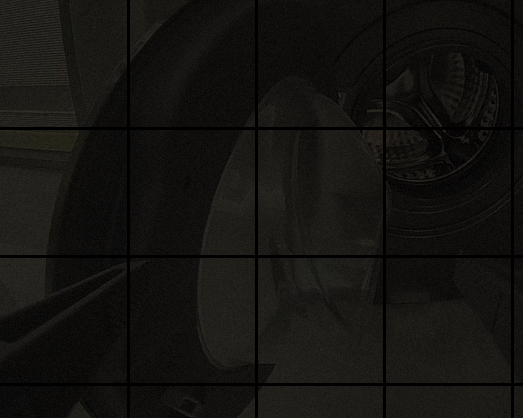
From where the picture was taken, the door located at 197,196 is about nineteen centimetres away.
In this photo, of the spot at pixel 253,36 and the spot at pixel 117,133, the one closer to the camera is the spot at pixel 117,133.
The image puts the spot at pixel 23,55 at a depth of one hundred seventeen centimetres.
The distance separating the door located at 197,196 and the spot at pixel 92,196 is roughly six centimetres.
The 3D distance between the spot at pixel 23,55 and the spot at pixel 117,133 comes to one hundred fifty-five centimetres.
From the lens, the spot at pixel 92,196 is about fifteen centimetres away.
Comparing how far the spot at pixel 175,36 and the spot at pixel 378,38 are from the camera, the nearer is the spot at pixel 175,36.
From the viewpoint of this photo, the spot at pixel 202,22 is sixteen centimetres away.
